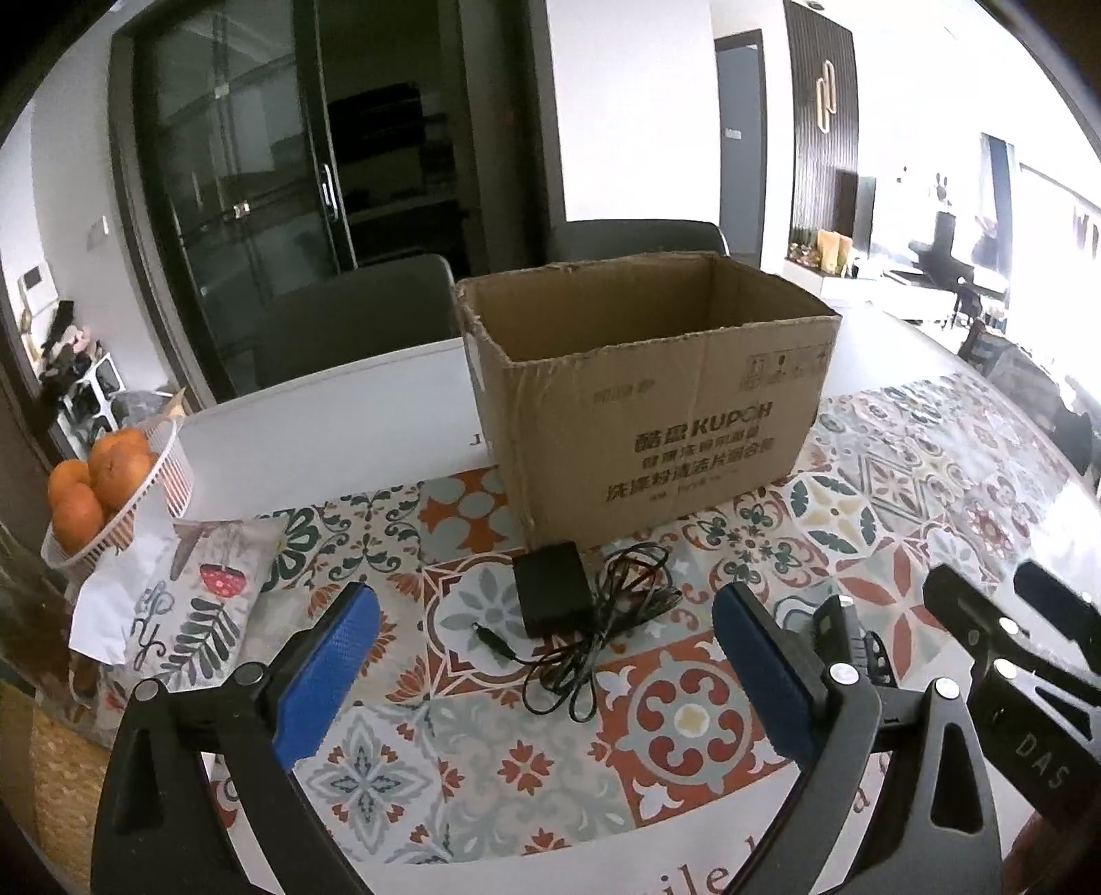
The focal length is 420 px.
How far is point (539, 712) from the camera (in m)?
0.20
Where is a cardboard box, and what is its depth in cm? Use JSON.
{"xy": [644, 390], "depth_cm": 20.6}
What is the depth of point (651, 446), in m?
0.23
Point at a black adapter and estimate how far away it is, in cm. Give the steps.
Position in the image: (552, 582)
Endpoints: (544, 547), (563, 635)
Span in the image = √((563 − 544)² + (635 − 547)²) = 90 px
Actual span ≈ 5.5 cm
Depth = focal length × actual span / span in the image = 420 × 5.5 / 90 = 25.7 cm
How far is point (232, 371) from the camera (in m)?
1.35
